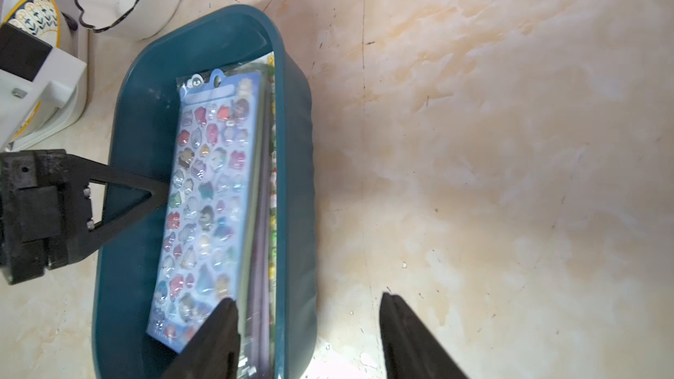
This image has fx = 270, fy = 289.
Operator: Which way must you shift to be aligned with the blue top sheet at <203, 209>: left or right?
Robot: Left.
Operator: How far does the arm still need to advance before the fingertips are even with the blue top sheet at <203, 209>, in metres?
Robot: ~0.106 metres.
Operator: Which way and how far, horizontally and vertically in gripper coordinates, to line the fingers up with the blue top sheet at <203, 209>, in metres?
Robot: Left by 0.083 metres, down by 0.036 metres.
